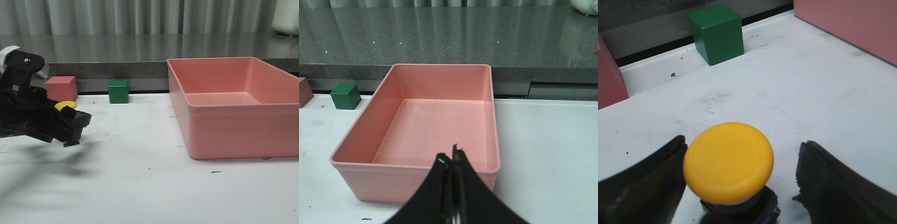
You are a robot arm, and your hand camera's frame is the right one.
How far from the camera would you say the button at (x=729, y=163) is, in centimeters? 9.2
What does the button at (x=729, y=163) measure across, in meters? 0.036
